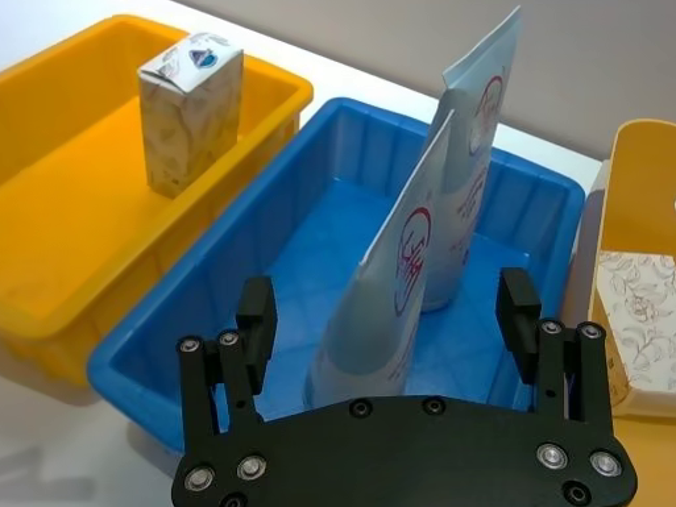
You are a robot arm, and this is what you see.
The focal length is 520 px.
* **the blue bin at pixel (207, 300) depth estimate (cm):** 26.6
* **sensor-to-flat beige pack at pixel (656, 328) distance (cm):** 28.9
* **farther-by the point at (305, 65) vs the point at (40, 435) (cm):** 23.6
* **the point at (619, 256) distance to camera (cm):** 32.2
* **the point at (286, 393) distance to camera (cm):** 28.4
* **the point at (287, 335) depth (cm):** 30.5
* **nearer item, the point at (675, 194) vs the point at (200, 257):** point at (200, 257)
